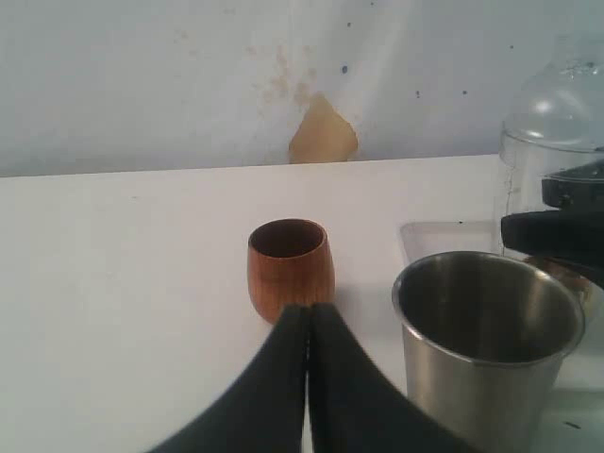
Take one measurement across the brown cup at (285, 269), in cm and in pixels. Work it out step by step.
Physical size: about 7.0 cm
Endpoints: (247, 278), (331, 259)
Apparent size = sqrt((331 - 247)^2 + (278 - 259)^2) = 86 px
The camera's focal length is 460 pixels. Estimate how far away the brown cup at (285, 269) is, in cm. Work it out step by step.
Distance from the camera = focal length * physical size / apparent size = 460 * 7.0 / 86 = 37.4 cm
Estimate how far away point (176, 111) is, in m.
0.695
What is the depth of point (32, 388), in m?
0.369
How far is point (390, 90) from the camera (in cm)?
68.1
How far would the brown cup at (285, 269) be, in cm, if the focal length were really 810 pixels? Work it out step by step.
Distance from the camera = focal length * physical size / apparent size = 810 * 7.0 / 86 = 65.9 cm
